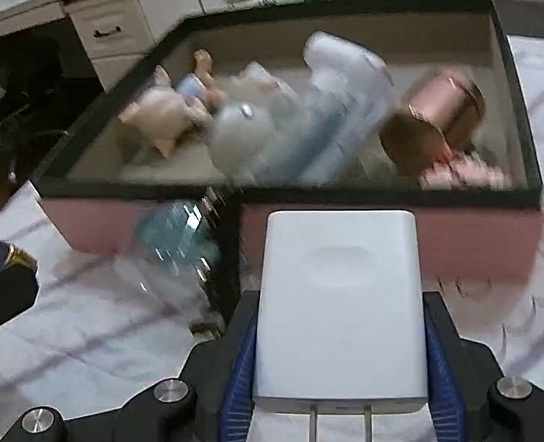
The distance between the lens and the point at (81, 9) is 115 cm.
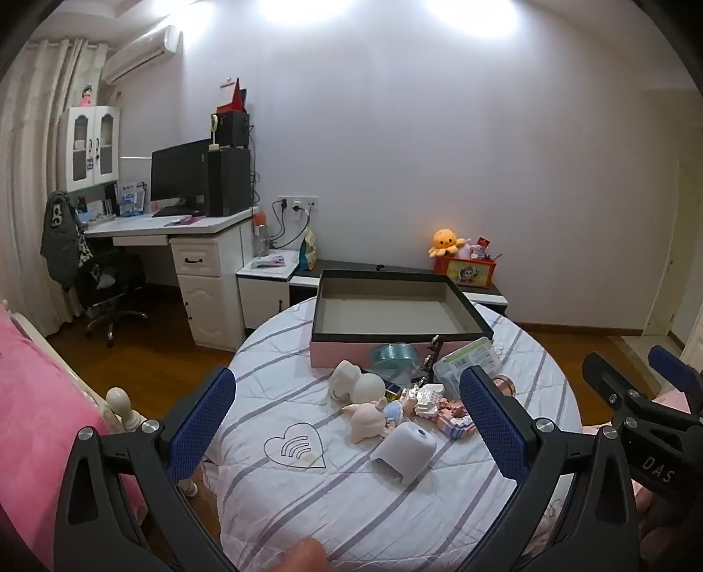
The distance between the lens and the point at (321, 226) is 161 cm.
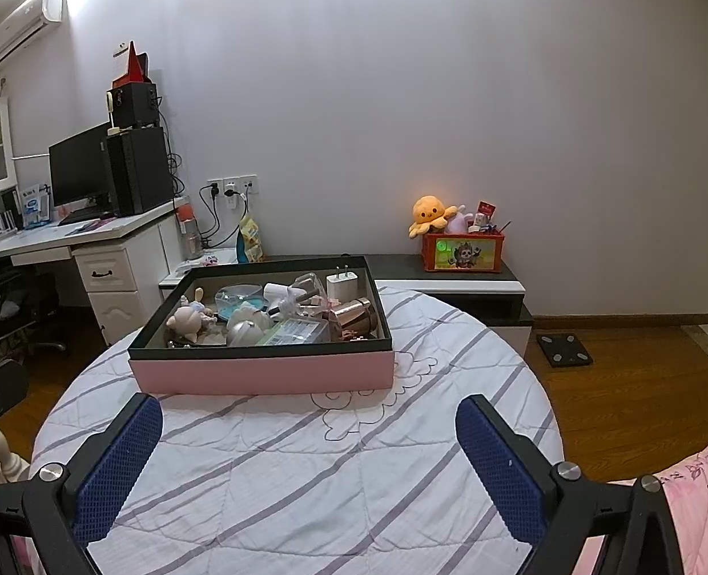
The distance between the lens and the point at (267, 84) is 132 cm.
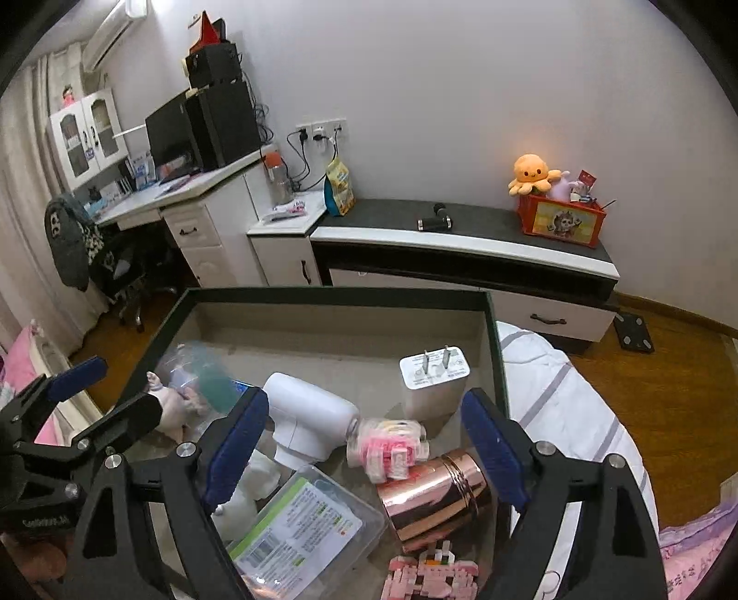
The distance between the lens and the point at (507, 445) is 7 cm.
